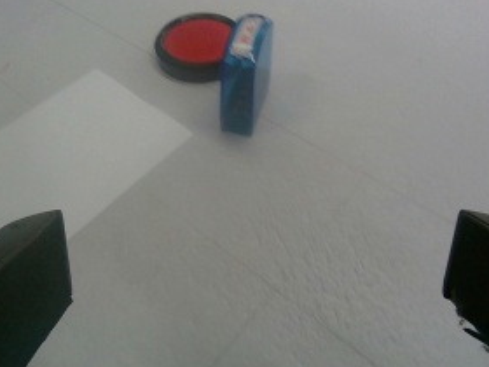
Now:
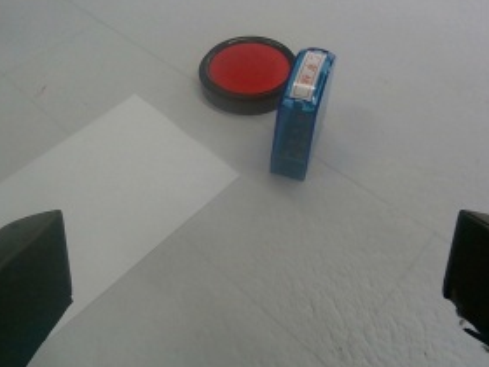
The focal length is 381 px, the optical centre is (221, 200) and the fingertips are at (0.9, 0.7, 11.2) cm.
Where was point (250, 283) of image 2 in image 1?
[204, 224]
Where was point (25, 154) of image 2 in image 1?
out of view
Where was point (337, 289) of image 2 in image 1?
[281, 223]
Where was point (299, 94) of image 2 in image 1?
[238, 52]
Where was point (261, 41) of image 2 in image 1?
[210, 16]
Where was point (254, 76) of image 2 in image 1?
[204, 47]
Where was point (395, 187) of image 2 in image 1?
[332, 139]
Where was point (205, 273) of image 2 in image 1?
[163, 218]
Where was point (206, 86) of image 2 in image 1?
[162, 58]
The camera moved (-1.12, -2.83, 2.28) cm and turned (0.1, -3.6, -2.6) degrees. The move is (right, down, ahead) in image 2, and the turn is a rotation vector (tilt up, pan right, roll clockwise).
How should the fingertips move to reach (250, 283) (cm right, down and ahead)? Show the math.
Same point in image 1: (204, 224)
Lens distortion: small
With the camera's turn undone = (204, 224) rotated by (-0.1, 3.6, 2.6) degrees = (227, 224)
Disparity in y = 224 - 283 = -59 px
Pixels from centre = 224 - 200 = 24 px
Depth = (focal length * move down - pixels from centre * move ahead) / disparity = (381 * (-2.83) - 24 * 2.28) / (-59) = (-1078.23 - 54.72) / (-59) = -1132.95 / (-59) = 19.2 cm
Right of the camera = (x - centre x) * depth / focal length = (250 - 221) * 19.2 / 381 = 1.5 cm
Down from the camera = (y - centre y) * depth / focal length = (283 - 200) * 19.2 / 381 = 4.2 cm
From the fingertips = (right, down, depth) - fingertips = (1.5, 4.2, 19.2) - (0.9, 0.7, 11.2) = (0.6, 3.5, 8.0) cm
If I closed now, would that point be between the fingertips? no
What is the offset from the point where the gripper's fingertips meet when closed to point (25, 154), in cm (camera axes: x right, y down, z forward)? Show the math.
Same point in image 1: out of view, so can't triangulate
Estimated depth: about 24.7 cm
Right of the camera = (x - centre x) * depth / focal length = (25 - 221) * 24.7 / 381 = -12.7 cm
Down from the camera = (y - centre y) * depth / focal length = (154 - 200) * 24.7 / 381 = -3.0 cm
From the fingertips = (right, down, depth) - fingertips = (-12.7, -3.0, 24.7) - (0.9, 0.7, 11.2) = (-13.6, -3.7, 13.5) cm
If I closed now, would that point be between the fingertips? no
